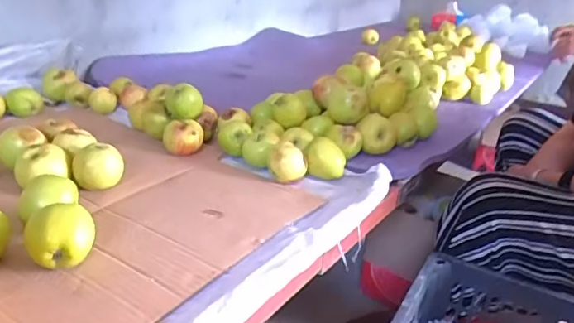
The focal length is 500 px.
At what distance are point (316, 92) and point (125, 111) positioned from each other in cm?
36.9

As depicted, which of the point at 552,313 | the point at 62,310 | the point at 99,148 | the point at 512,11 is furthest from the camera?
the point at 512,11

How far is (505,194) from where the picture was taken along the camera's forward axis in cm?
74.8

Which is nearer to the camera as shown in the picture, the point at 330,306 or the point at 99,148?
the point at 99,148

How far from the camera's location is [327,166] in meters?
0.76

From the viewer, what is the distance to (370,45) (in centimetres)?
150.9

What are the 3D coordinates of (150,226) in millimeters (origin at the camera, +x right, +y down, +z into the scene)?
(-160, 76, 588)

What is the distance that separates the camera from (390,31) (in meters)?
2.08

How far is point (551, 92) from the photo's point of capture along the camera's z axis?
1.99 m

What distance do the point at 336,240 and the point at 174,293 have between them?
8.25 inches

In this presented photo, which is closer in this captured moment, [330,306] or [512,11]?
[330,306]

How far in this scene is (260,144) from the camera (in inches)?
30.46

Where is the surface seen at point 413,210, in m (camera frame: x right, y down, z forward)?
(0.285, 0.111, 1.121)

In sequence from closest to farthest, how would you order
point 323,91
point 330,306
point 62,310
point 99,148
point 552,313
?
point 62,310 < point 99,148 < point 552,313 < point 323,91 < point 330,306

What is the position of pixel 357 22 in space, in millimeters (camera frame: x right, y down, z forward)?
(257, -503, 1814)

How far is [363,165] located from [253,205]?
21.6 centimetres

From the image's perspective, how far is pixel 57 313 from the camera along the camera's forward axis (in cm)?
45.5

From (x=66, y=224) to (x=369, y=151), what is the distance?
1.584 feet

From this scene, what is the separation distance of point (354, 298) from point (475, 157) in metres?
0.75

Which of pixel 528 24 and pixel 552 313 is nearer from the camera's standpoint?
pixel 552 313

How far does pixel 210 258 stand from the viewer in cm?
54.2

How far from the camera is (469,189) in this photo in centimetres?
78.0

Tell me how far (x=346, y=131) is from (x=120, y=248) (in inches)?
15.86
